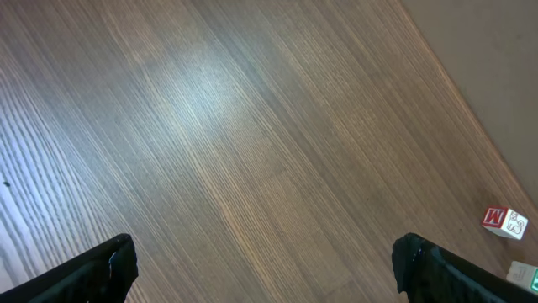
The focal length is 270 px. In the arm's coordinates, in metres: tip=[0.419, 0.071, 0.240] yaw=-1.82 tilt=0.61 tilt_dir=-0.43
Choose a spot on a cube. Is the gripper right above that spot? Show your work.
Cube: at (503, 221)
Spot straight below the gripper: (242, 208)
Offset right in the image ≈ 0.336 m
Offset up in the image ≈ -0.015 m
Image right, in the arm's axes = (cos(yaw), sin(yaw)) = (cos(-1.82), sin(-1.82)) = (-0.247, -0.969)
Image up, in the arm's axes = (-sin(yaw), cos(yaw)) = (0.969, -0.247)
Move = offset right × image right + offset up × image up = 0.336 × (-0.247, -0.969) + (-0.015) × (0.969, -0.247) = (-0.098, -0.322) m
Goal = tip + move = (0.419, 0.071) + (-0.098, -0.322) = (0.321, -0.251) m
Length of the move = √((-0.098)² + (-0.322)²) = 0.337 m
Lined up (within 0.02 m)? 0.337 ≥ 0.02, so no
